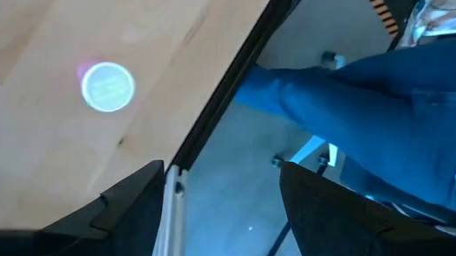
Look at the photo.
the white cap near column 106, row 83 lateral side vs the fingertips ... Left.
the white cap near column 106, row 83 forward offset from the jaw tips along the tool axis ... 0.081 metres.
